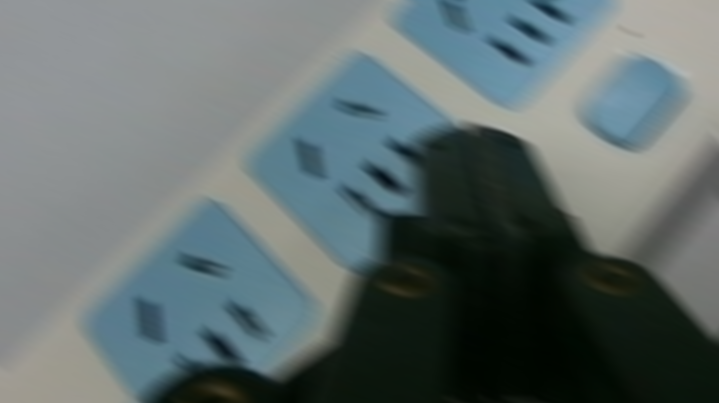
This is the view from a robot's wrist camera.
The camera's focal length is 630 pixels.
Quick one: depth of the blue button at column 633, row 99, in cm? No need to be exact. Roughly 12 cm from the viewpoint.
